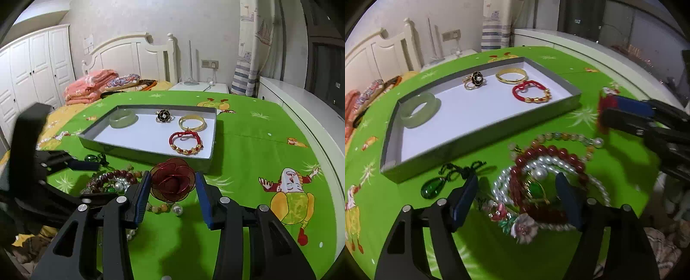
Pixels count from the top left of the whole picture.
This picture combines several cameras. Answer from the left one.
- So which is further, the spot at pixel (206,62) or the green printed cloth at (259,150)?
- The spot at pixel (206,62)
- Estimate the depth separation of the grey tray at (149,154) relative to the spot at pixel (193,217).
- 5.8 centimetres
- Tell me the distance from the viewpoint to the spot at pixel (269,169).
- 17.8 centimetres
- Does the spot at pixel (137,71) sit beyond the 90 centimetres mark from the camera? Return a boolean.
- True
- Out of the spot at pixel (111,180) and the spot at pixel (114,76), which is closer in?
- The spot at pixel (111,180)
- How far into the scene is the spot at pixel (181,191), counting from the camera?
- 11.3 centimetres
